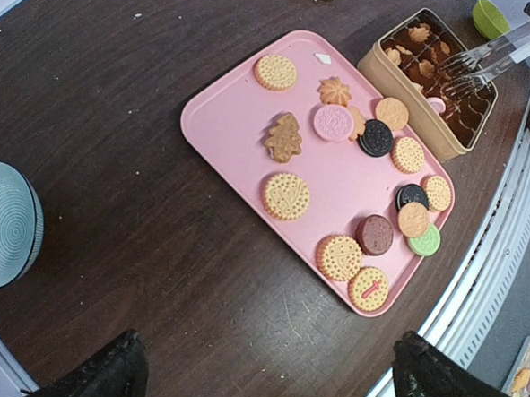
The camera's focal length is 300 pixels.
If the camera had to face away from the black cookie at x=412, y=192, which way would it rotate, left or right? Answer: left
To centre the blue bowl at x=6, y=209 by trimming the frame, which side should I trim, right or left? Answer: right
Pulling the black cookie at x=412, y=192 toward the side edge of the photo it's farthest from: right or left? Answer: left
